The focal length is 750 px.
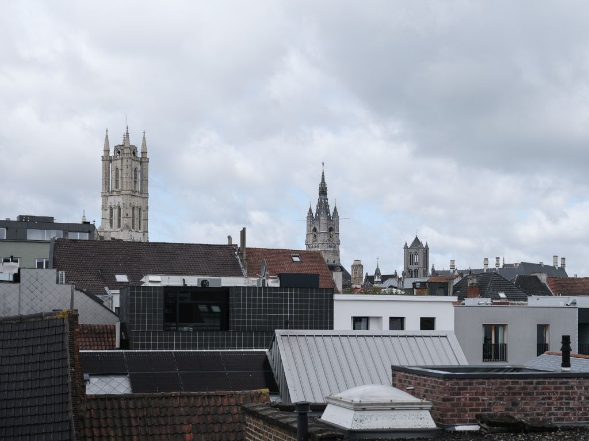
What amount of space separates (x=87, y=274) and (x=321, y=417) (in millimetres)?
44433

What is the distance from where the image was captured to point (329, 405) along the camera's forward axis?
1012 centimetres

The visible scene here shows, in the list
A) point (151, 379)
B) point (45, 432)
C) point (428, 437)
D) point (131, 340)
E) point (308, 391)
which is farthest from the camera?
point (131, 340)

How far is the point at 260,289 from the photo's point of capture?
103ft

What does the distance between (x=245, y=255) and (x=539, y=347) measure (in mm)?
23060

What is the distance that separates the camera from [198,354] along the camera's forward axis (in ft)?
86.8

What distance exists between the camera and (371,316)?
39.9m

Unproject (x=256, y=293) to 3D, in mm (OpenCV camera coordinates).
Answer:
(-1566, 3049, 31344)

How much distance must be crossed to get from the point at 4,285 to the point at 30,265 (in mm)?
33811

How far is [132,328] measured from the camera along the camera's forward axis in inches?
1166

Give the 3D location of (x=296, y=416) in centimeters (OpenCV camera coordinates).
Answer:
(3, 271, 1038)

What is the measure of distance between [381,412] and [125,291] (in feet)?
78.6

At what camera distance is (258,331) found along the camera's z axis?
3122 cm

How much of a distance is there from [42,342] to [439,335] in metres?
11.8

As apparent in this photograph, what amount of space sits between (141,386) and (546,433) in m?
16.6

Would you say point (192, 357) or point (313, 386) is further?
point (192, 357)

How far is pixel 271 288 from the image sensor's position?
1244 inches

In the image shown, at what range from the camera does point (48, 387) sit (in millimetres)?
16906

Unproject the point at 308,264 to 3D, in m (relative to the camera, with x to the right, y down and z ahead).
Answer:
(1.09, 3.55, 60.81)

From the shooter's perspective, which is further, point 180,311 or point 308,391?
point 180,311

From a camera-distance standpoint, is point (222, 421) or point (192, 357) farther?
point (192, 357)

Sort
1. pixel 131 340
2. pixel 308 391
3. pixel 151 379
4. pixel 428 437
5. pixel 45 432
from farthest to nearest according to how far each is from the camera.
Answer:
pixel 131 340
pixel 151 379
pixel 308 391
pixel 45 432
pixel 428 437

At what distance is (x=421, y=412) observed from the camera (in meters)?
9.64
